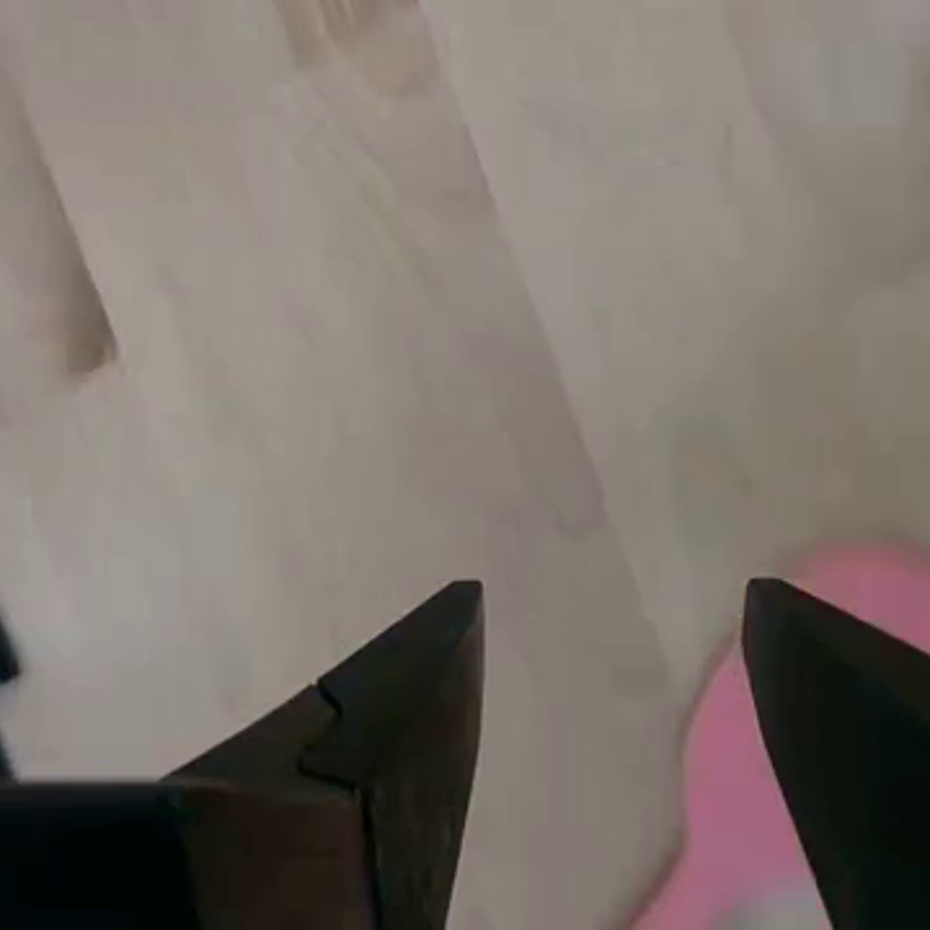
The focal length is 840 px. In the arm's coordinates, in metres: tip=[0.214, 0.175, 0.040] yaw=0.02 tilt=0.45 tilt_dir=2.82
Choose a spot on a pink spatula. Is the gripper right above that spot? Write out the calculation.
Pink spatula: pixel (729, 781)
Going straight down, the gripper lands at: (691, 529)
Offset right in the image ≈ 0.010 m
Offset up in the image ≈ -0.045 m
Image right, in the arm's axes = (cos(yaw), sin(yaw)) = (cos(0.02), sin(0.02)) = (1.000, 0.020)
Image up, in the arm's axes = (-sin(yaw), cos(yaw)) = (-0.020, 1.000)
Move = offset right · image right + offset up · image up = 0.010 · (1.000, 0.020) + (-0.045) · (-0.020, 1.000) = (0.011, -0.045) m
Target = tip + move = (0.214, 0.175) + (0.011, -0.045) = (0.225, 0.130) m
Distance to move = √(0.011² + (-0.045)²) = 0.046 m
Lined up (within 0.02 m)? 0.046 ≥ 0.02, so no
